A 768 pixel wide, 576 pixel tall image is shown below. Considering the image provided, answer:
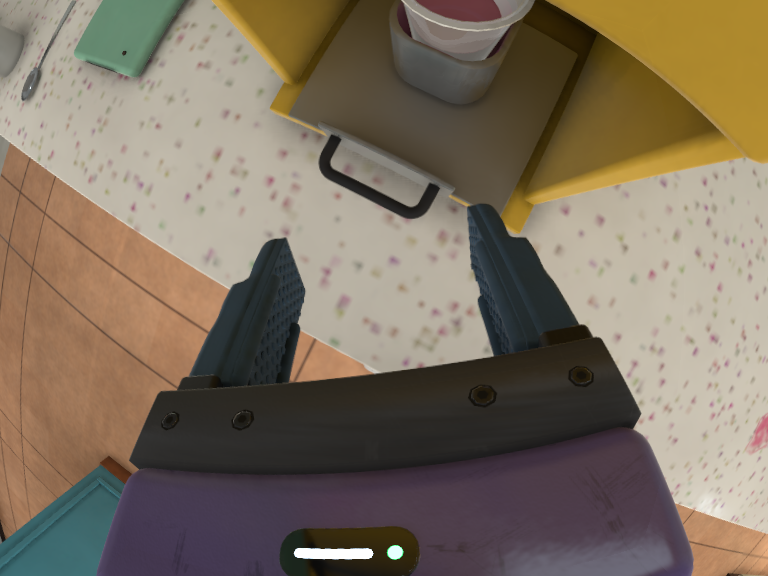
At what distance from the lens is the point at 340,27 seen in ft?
1.041

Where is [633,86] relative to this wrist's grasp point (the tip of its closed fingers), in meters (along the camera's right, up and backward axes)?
(0.145, 0.101, -0.012)

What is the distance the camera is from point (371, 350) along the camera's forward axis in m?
0.389

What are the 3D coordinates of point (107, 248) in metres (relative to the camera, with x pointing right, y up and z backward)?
(-1.157, 0.165, -1.301)

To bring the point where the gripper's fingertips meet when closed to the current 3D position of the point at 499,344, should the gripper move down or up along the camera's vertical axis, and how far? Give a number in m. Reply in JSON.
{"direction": "down", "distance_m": 0.032}

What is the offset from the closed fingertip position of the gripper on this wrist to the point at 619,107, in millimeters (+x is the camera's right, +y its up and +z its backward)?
(139, 91, -24)

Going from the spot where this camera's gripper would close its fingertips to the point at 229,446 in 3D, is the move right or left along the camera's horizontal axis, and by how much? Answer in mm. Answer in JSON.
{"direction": "left", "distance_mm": 26}

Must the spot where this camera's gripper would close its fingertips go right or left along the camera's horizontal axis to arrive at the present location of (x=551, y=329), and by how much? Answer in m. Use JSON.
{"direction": "right", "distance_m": 0.039}

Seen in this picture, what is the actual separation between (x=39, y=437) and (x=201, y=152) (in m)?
2.442

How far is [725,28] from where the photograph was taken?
3.5cm

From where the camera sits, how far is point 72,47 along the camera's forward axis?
1.195ft

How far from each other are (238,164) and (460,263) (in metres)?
0.255

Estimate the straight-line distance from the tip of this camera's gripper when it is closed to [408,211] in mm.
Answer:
150

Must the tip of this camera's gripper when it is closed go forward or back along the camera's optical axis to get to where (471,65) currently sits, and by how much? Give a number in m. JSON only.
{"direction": "forward", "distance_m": 0.079}

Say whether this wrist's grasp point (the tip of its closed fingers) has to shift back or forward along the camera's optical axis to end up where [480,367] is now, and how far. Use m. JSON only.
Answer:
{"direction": "back", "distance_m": 0.088}

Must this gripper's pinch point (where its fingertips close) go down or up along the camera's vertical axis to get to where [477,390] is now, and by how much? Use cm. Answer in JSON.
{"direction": "down", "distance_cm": 3.2}

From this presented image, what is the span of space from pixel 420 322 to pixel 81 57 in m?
0.585

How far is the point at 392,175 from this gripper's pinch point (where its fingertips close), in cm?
23.2

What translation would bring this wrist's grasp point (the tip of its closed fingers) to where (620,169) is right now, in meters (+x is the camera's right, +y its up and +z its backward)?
(0.117, 0.043, -0.003)

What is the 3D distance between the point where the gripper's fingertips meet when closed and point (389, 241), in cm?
22.2
